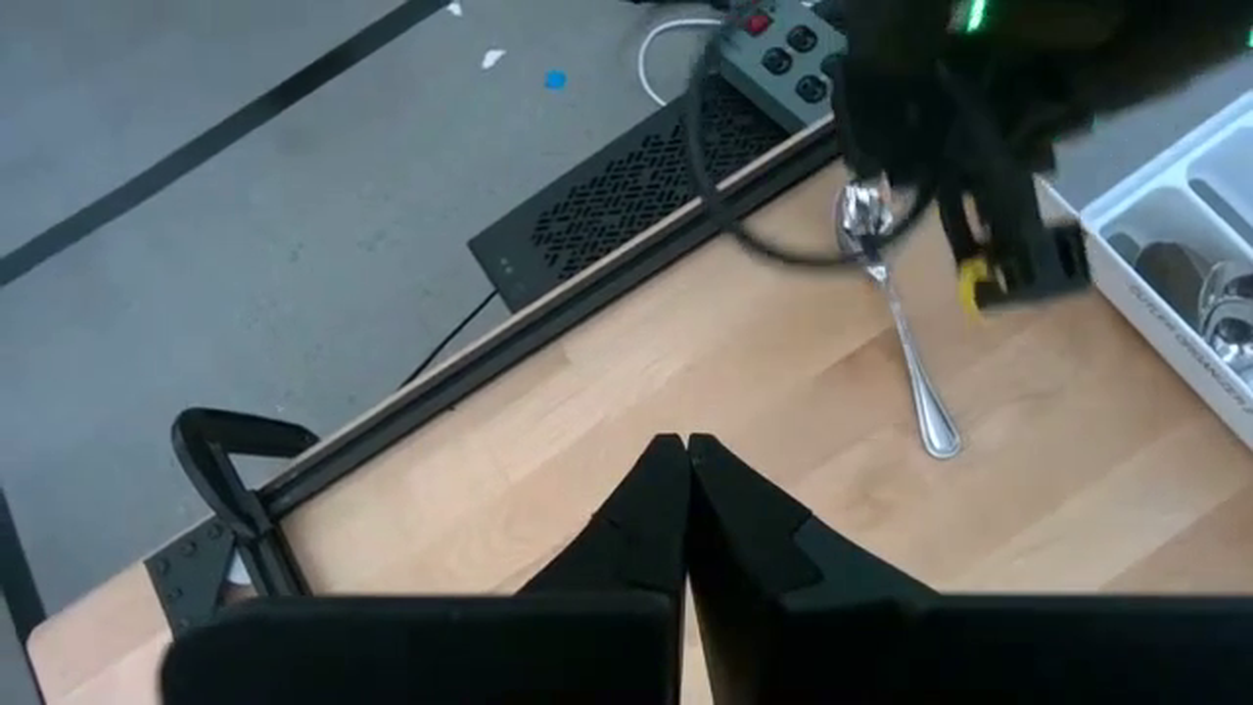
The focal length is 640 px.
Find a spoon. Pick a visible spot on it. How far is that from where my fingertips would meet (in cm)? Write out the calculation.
Where the fingertips would meet: pixel (690, 469), depth ≈ 11.0 cm
Spoon: pixel (864, 216), depth ≈ 41.4 cm
Ahead = object depth - fingertip depth = 41.4 - 11.0 = 30.4 cm
Right of the fingertips ≈ 14.2 cm
Down from the fingertips ≈ -11.2 cm
Straight-line distance = √(ahead² + right² + down²) = √(30.4² + 14.2² + (-11.2)²) = 35.4 cm
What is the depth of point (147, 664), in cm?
41.3
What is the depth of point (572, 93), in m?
1.43
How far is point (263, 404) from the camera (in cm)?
136.9
